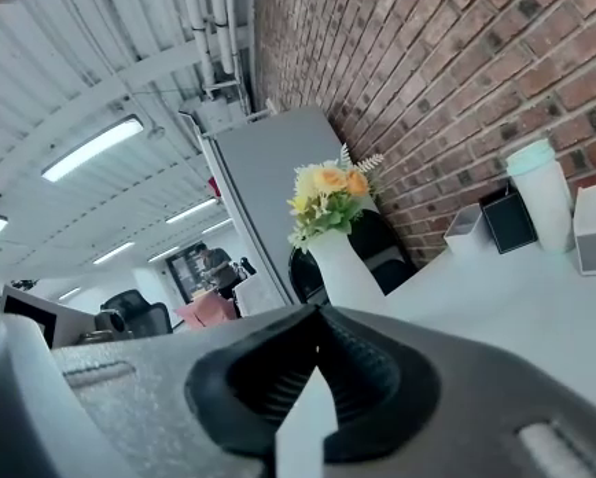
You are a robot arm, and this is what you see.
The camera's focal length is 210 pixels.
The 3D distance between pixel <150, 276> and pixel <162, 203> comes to 201.2 centimeters.
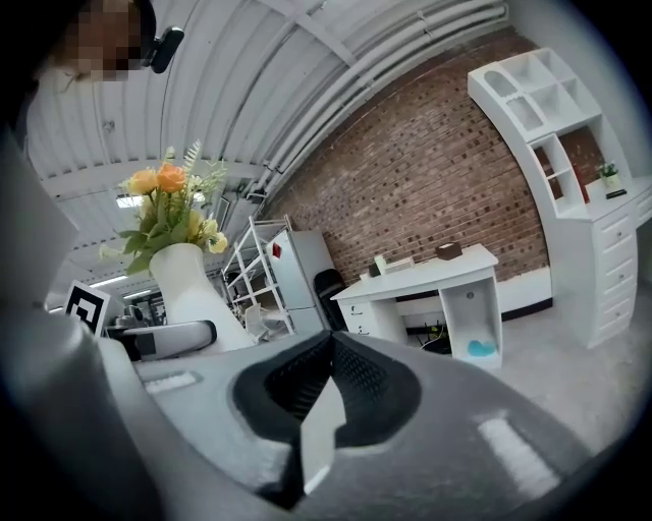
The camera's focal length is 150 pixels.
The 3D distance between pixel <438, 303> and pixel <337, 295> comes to 94.8 centimeters.
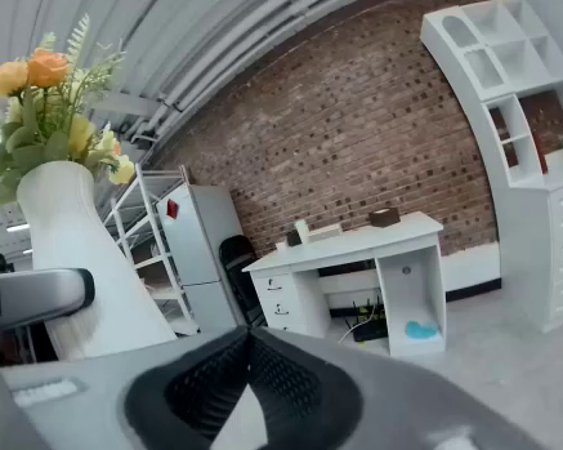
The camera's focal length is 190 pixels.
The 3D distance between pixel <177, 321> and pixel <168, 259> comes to 99.9 centimeters.
